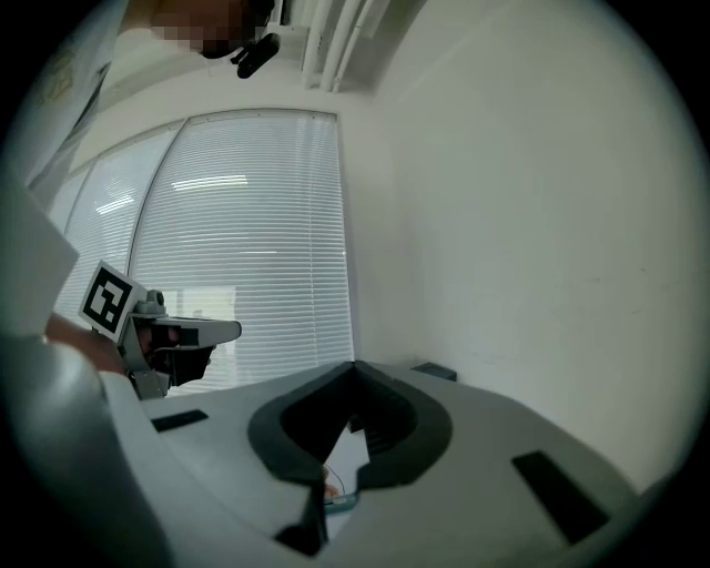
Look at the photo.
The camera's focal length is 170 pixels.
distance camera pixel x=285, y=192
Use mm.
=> 704 mm
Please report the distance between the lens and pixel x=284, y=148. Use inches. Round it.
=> 29 in
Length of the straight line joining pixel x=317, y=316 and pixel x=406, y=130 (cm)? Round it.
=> 100 cm
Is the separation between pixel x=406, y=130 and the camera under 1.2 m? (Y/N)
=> Y
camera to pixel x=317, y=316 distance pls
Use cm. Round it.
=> 67 cm
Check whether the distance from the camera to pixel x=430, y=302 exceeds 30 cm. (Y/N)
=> Y
